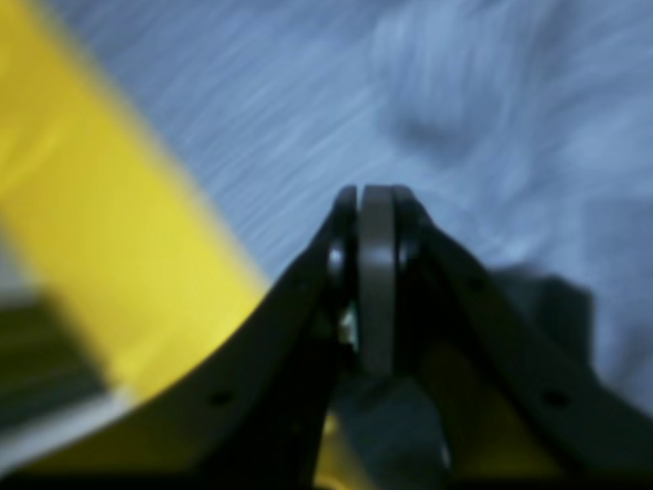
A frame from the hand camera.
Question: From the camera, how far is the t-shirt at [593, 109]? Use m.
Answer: About 0.116 meters

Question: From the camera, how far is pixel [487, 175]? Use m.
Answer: About 0.127 meters

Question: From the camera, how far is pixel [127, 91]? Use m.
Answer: About 0.166 meters

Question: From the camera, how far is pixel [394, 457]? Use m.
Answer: About 0.122 meters

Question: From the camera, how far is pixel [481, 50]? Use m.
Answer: About 0.125 meters

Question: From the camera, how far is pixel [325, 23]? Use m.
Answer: About 0.140 meters

